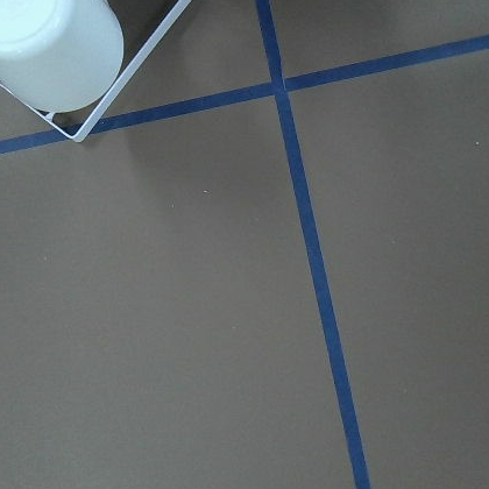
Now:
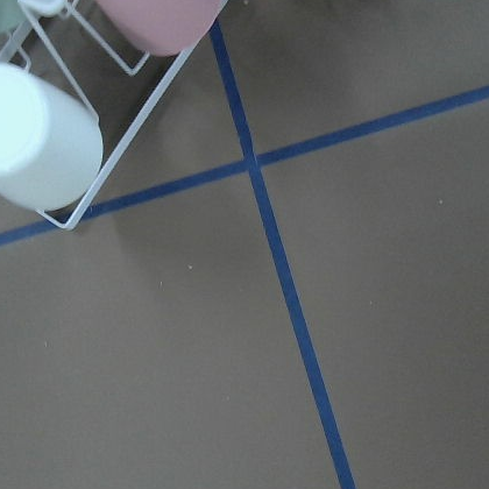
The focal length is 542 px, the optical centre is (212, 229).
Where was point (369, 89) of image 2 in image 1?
[413, 17]
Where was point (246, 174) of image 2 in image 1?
[272, 98]
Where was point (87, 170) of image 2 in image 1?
[106, 72]
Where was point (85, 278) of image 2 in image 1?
[91, 196]
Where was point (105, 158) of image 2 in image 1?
[123, 67]
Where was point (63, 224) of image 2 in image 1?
[71, 135]
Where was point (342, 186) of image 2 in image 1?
[373, 120]
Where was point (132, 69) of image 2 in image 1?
out of view
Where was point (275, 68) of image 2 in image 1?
out of view
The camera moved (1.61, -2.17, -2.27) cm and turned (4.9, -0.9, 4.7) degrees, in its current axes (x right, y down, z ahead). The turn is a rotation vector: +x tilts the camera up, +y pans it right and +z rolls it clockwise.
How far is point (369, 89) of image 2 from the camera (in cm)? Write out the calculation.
Same point in image 1: (413, 17)
Lens distortion: small
With the camera's turn undone = (413, 17) rotated by (-4.9, 0.9, -4.7) degrees = (401, 52)
Shift in y = 52 - 89 = -37 px
Pixels from centre = 52 - 229 = -177 px
Depth = (focal length · move down - pixels from centre · move ahead) / shift = (542 · (-2.17) - (-177) · (-2.27)) / (-37) = (-1176.14 - 401.79) / (-37) = -1577.93 / (-37) = 42.6 cm
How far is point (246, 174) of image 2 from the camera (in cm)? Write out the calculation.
Same point in image 1: (272, 98)
Lens distortion: small
With the camera's turn undone = (272, 98) rotated by (-4.9, 0.9, -4.7) degrees = (271, 141)
Shift in y = 141 - 174 = -33 px
Pixels from centre = 141 - 229 = -88 px
Depth = (focal length · move down - pixels from centre · move ahead) / shift = (542 · (-2.17) - (-88) · (-2.27)) / (-33) = (-1176.14 - 199.76) / (-33) = -1375.9 / (-33) = 41.7 cm
